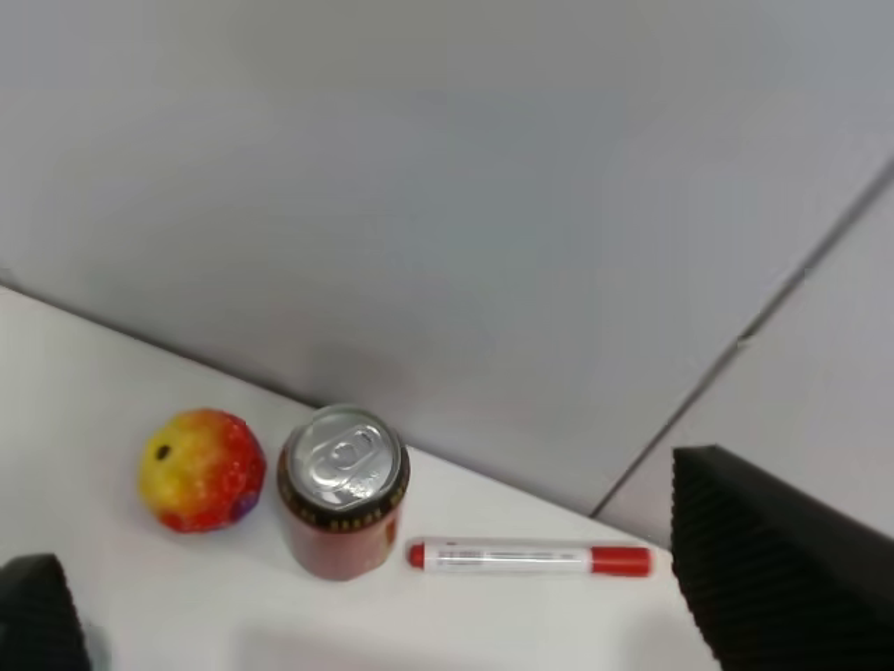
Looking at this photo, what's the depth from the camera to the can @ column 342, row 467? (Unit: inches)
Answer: Somewhere near 16.2 in.
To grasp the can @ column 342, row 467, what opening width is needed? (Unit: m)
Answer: 0.062 m wide.
